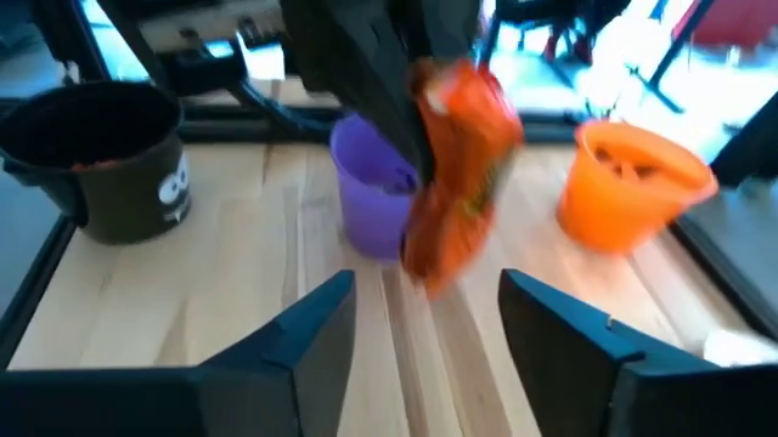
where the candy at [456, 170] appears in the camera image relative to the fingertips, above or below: above
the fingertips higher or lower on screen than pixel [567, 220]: lower
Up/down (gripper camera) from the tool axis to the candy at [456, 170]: up
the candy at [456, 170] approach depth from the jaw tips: 2cm
